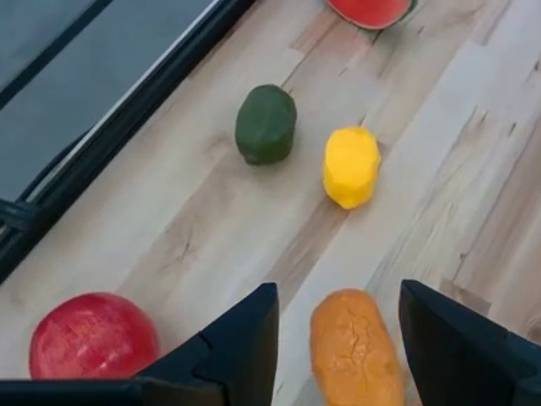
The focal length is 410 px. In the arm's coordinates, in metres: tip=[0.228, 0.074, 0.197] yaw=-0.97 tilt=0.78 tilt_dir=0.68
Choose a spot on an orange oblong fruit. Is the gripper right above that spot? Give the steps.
Orange oblong fruit: at (353, 356)
Spot straight below the gripper: (337, 365)
Gap right in the image ~ 0.011 m
Gap up in the image ~ 0.005 m
Image right, in the arm's axes = (cos(yaw), sin(yaw)) = (cos(-0.97), sin(-0.97)) = (0.565, -0.825)
Image up, in the arm's axes = (-sin(yaw), cos(yaw)) = (0.825, 0.565)
Move = gap right * image right + gap up * image up = 0.011 * (0.565, -0.825) + 0.005 * (0.825, 0.565) = (0.010, -0.006) m
Target = tip + move = (0.228, 0.074) + (0.010, -0.006) = (0.238, 0.068) m
Distance to move = sqrt(0.010**2 + (-0.006)**2) = 0.012 m
Lined up (within 0.02 m)? 0.012 < 0.02, so yes
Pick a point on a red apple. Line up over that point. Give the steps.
Red apple: at (94, 337)
Spot straight below the gripper: (337, 365)
Gap right in the image ~ -0.155 m
Gap up in the image ~ 0.015 m
Image right, in the arm's axes = (cos(yaw), sin(yaw)) = (cos(-0.97), sin(-0.97)) = (0.565, -0.825)
Image up, in the arm's axes = (-sin(yaw), cos(yaw)) = (0.825, 0.565)
Move = gap right * image right + gap up * image up = -0.155 * (0.565, -0.825) + 0.015 * (0.825, 0.565) = (-0.075, 0.136) m
Target = tip + move = (0.228, 0.074) + (-0.075, 0.136) = (0.153, 0.210) m
Distance to move = sqrt((-0.075)**2 + 0.136**2) = 0.155 m
Lined up to begin with (within 0.02 m)? 0.155 >= 0.02, so no
